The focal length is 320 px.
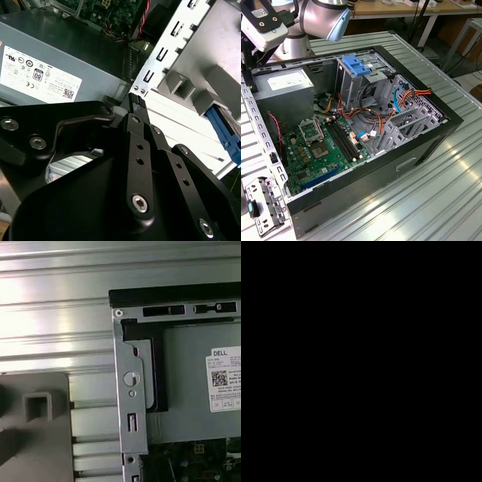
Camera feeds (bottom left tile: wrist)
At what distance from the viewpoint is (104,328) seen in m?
0.372

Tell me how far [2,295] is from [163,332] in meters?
0.246

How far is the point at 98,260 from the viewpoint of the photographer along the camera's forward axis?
1.222 feet

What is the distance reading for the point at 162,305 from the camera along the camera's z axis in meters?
0.201

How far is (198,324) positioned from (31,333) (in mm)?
228

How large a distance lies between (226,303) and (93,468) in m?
0.255

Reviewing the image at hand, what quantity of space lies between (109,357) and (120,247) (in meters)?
0.132

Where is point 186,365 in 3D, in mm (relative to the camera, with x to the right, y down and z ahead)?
(44, 2, 210)

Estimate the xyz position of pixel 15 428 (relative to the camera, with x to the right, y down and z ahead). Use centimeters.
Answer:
(-11.9, 7.7, 36.9)

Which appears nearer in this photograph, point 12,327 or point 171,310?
point 171,310

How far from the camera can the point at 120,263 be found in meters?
0.372

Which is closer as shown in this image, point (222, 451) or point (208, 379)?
point (208, 379)

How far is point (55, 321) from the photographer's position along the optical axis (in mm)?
374

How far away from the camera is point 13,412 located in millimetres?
369

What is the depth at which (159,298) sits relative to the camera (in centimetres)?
20.1

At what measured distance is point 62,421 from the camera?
0.368m

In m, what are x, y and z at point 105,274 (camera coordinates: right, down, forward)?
(-0.017, -0.103, 0.372)

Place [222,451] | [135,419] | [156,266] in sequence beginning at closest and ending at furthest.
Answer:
[135,419] → [222,451] → [156,266]

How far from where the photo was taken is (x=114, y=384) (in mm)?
371

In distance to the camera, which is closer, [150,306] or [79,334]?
[150,306]

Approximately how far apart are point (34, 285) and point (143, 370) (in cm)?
23.1

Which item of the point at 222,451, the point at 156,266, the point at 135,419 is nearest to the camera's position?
the point at 135,419

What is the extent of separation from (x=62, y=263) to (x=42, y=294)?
1.71 inches
